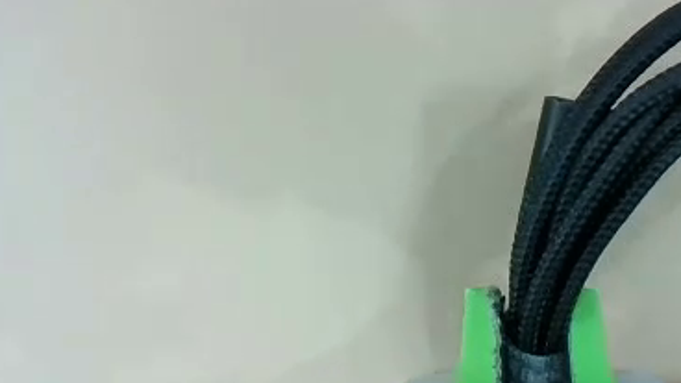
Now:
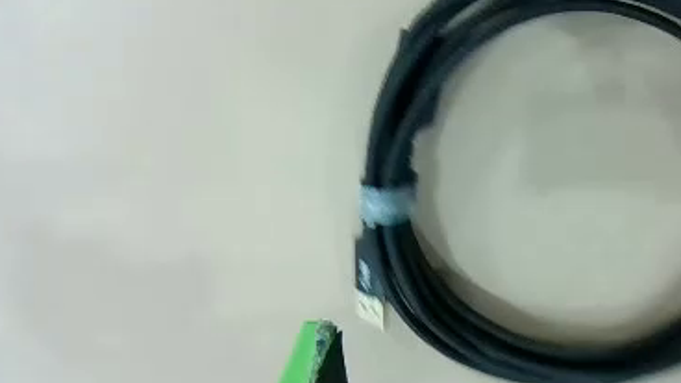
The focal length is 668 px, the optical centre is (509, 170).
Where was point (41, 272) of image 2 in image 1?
out of view
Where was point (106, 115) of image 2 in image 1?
out of view
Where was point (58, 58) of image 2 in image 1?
out of view
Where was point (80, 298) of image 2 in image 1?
out of view
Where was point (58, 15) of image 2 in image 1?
out of view
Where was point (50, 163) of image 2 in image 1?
out of view
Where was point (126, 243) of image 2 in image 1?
out of view
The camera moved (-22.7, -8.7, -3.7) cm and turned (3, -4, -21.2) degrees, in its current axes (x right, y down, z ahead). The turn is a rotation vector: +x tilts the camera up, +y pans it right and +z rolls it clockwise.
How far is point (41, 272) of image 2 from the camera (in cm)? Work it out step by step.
In image 1: out of view, so can't triangulate
Estimated depth ≈ 27.7 cm
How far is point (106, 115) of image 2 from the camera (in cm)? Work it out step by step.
In image 1: out of view, so can't triangulate
Estimated depth ≈ 24.9 cm
